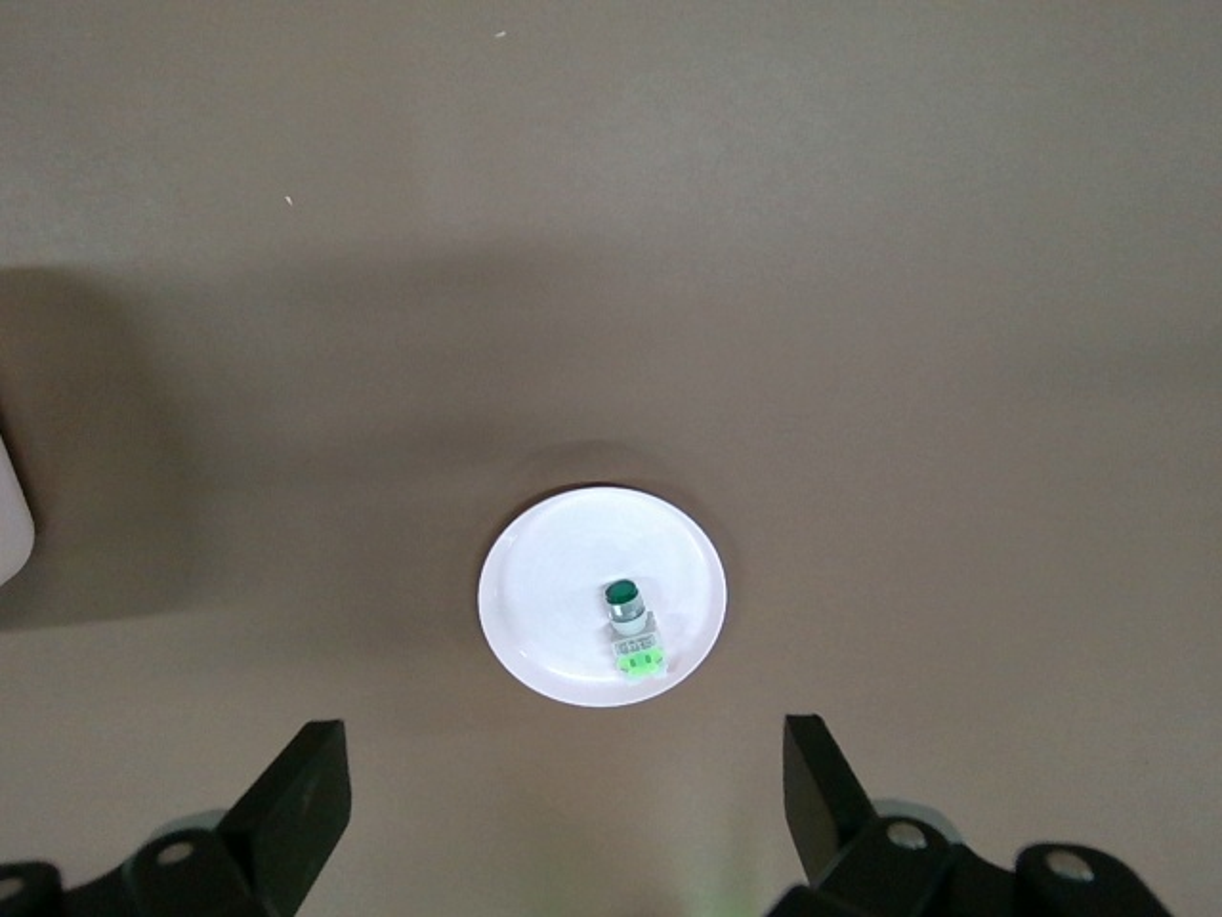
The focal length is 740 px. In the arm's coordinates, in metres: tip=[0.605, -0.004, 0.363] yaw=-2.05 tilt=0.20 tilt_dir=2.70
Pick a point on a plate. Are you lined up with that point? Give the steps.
Plate: pixel (583, 539)
Where the gripper would land: (588, 381)
Offset right in the image ≈ -0.007 m
Offset up in the image ≈ -0.117 m
Image right, in the arm's axes = (cos(yaw), sin(yaw)) = (cos(-2.05), sin(-2.05)) = (-0.461, -0.887)
Image up, in the arm's axes = (-sin(yaw), cos(yaw)) = (0.887, -0.461)
Move = offset right · image right + offset up · image up = -0.007 · (-0.461, -0.887) + (-0.117) · (0.887, -0.461) = (-0.101, 0.060) m
Target = tip + move = (0.605, -0.004) + (-0.101, 0.060) = (0.504, 0.056) m
Distance to move = √((-0.101)² + 0.060²) = 0.117 m
Lined up (within 0.02 m)? 0.117 ≥ 0.02, so no
